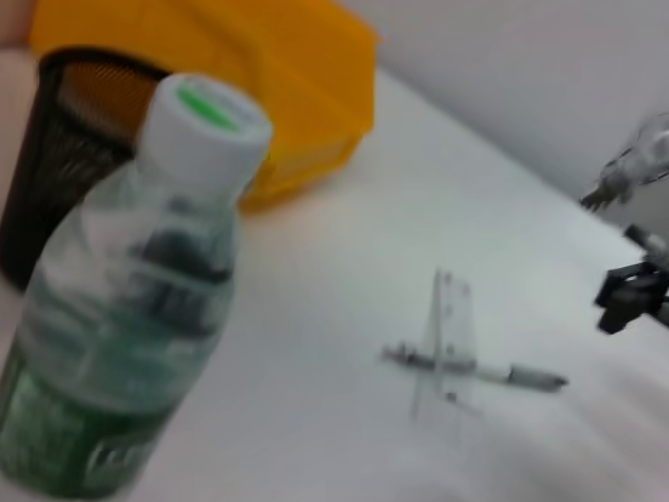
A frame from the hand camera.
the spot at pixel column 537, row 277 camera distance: 63.5 cm
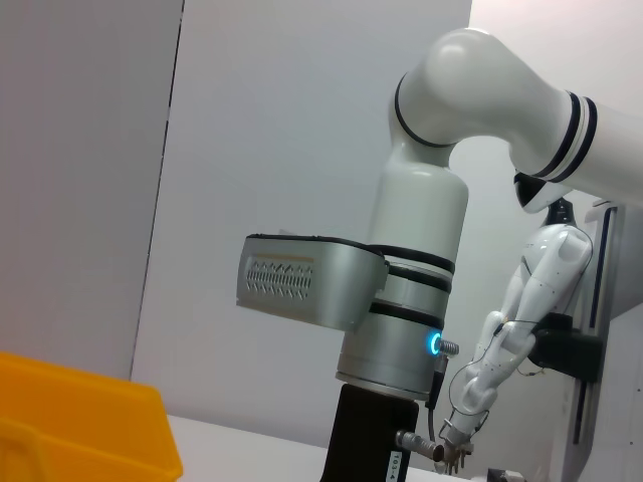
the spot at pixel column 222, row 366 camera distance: 85.9 cm
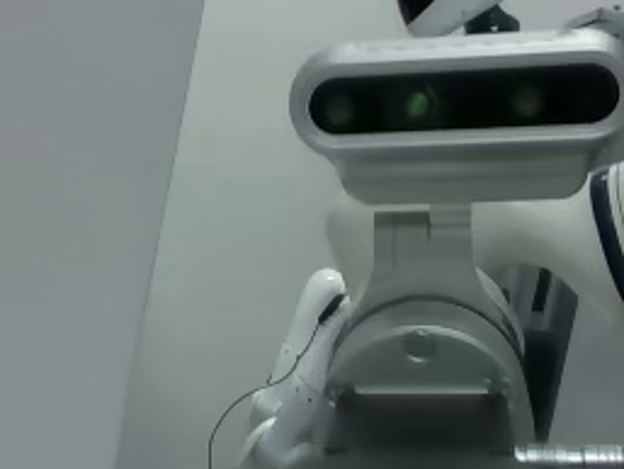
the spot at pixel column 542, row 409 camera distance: 201.0 cm
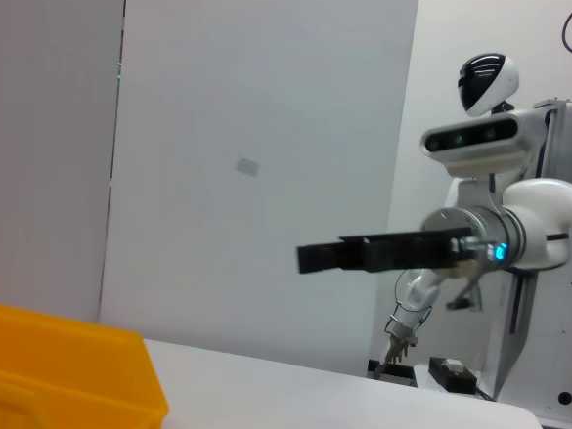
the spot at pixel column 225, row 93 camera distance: 83.0 cm
